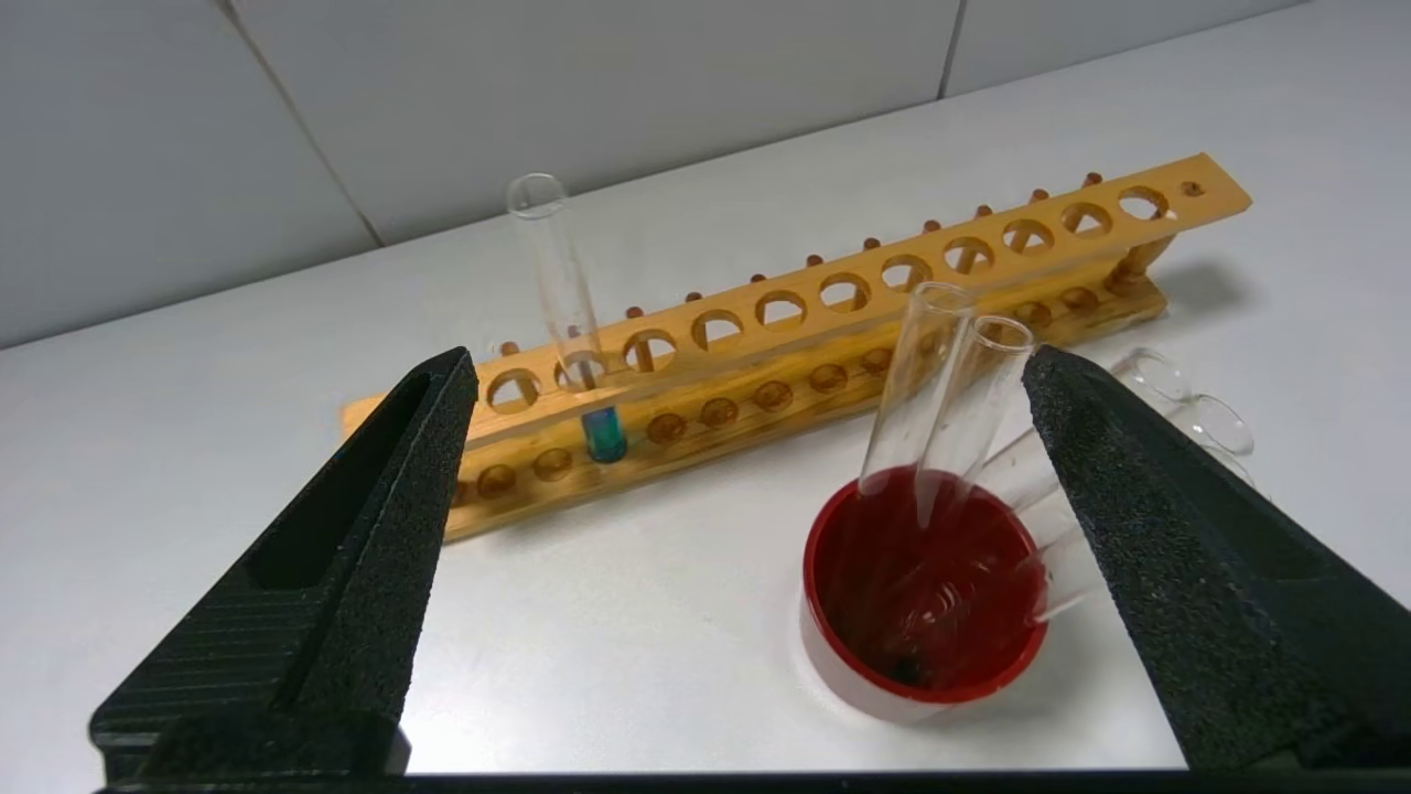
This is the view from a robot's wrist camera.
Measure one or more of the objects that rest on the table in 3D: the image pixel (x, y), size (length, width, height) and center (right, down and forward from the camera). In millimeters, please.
1. red cup: [850, 539]; [78, 75, 93]; [76, 87, 278] mm

